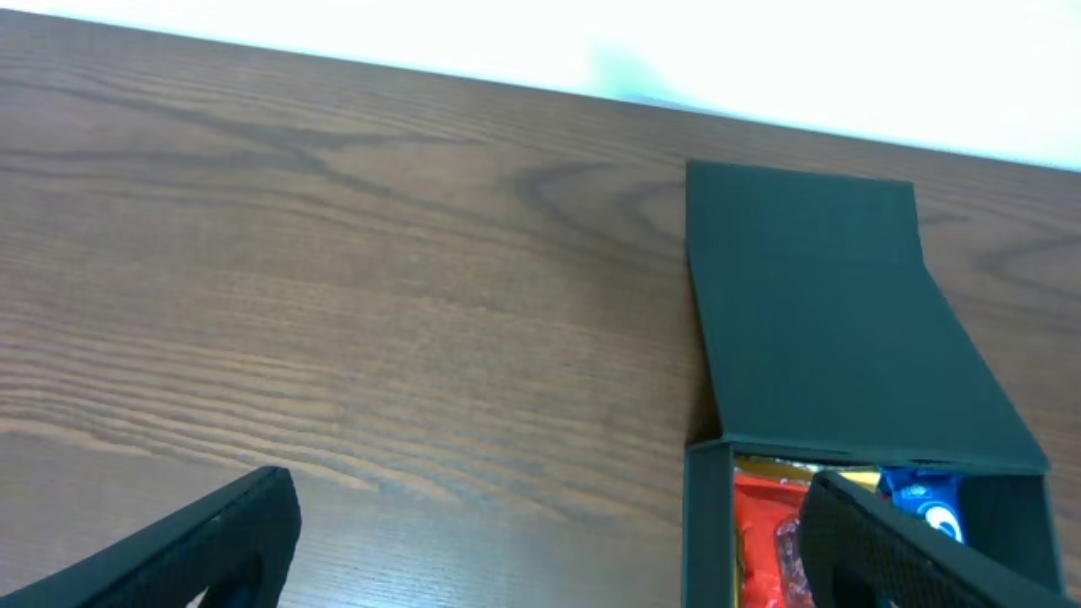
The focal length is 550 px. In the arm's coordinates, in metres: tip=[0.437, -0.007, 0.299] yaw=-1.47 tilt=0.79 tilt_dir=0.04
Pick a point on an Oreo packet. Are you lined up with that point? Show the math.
Oreo packet: at (921, 488)
Spot straight below the gripper: (514, 495)
Gap right in the image ≈ 0.271 m
Gap up in the image ≈ 0.007 m
Image right, in the arm's axes = (cos(yaw), sin(yaw)) = (cos(-1.47), sin(-1.47)) = (0.101, -0.995)
Image up, in the arm's axes = (-sin(yaw), cos(yaw)) = (0.995, 0.101)
Move = gap right * image right + gap up * image up = 0.271 * (0.101, -0.995) + 0.007 * (0.995, 0.101) = (0.034, -0.269) m
New position = tip + move = (0.437, -0.007) + (0.034, -0.269) = (0.471, -0.276) m
Distance to move = sqrt(0.034^2 + (-0.269)^2) = 0.271 m
Lined up (within 0.02 m)? 0.271 >= 0.02, so no
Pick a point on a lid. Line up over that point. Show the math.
Lid: at (853, 379)
Spot straight below the gripper: (514, 495)
Gap right in the image ≈ 0.223 m
Gap up in the image ≈ 0.076 m
Image right, in the arm's axes = (cos(yaw), sin(yaw)) = (cos(-1.47), sin(-1.47)) = (0.101, -0.995)
Image up, in the arm's axes = (-sin(yaw), cos(yaw)) = (0.995, 0.101)
Move = gap right * image right + gap up * image up = 0.223 * (0.101, -0.995) + 0.076 * (0.995, 0.101) = (0.098, -0.214) m
New position = tip + move = (0.437, -0.007) + (0.098, -0.214) = (0.535, -0.221) m
Distance to move = sqrt(0.098^2 + (-0.214)^2) = 0.235 m
Lined up to begin with (within 0.02 m)? 0.235 >= 0.02, so no
